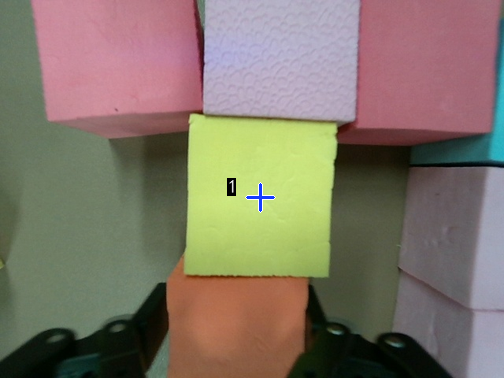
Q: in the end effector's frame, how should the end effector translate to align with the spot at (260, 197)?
right by 0.5 inches, up by 2.5 inches
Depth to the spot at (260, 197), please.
4.8 inches
